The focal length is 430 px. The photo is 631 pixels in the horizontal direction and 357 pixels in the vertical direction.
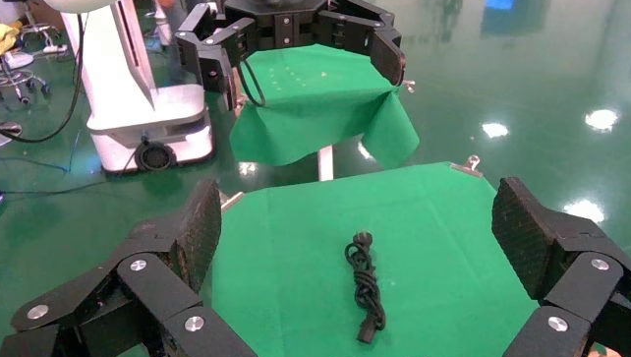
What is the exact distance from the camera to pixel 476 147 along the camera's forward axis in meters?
2.26

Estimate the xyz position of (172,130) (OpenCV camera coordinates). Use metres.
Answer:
(-0.816, -0.277, 2.480)

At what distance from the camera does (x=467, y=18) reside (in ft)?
13.10

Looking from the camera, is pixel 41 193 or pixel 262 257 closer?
pixel 262 257

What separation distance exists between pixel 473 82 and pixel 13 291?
2.81 meters

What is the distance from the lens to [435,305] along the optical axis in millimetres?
671

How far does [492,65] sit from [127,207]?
264.4cm

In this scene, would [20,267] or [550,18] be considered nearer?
[20,267]

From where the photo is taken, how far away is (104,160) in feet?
7.99

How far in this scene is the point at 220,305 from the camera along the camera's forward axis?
694mm

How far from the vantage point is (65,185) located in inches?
95.33

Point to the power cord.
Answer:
[364,288]

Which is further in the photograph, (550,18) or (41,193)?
(550,18)

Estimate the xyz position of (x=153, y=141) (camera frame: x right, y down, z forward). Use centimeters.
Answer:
(-90.4, -21.1, 243.1)

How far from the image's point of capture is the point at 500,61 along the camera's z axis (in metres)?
3.16

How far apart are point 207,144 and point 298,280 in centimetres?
192.8

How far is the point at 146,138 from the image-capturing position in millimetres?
2412

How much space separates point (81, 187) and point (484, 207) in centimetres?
224.4
